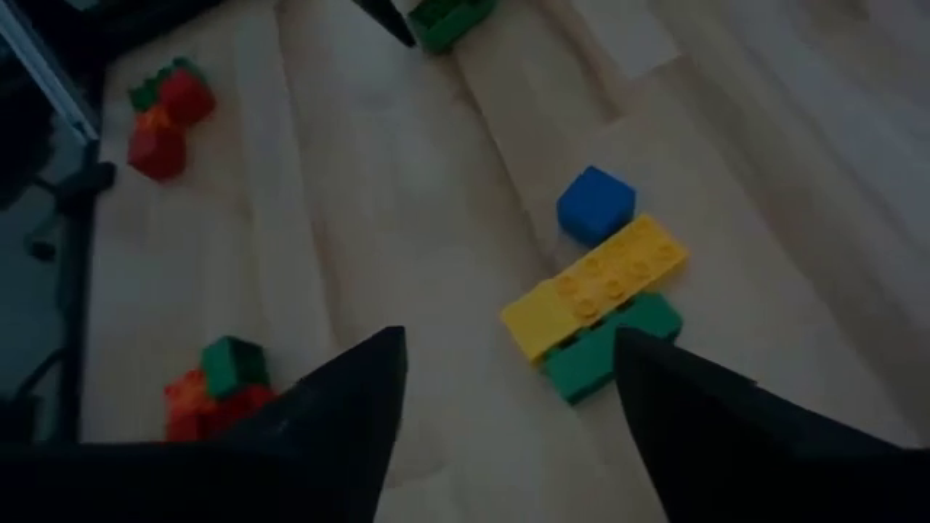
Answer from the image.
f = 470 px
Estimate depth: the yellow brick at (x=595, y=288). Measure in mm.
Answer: 236 millimeters.
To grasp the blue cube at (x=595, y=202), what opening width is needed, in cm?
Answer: 3.4 centimeters.
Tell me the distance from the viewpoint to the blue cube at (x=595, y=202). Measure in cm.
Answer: 24.5 centimeters.
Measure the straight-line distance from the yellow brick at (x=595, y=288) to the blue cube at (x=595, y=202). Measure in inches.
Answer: 1.8 inches.
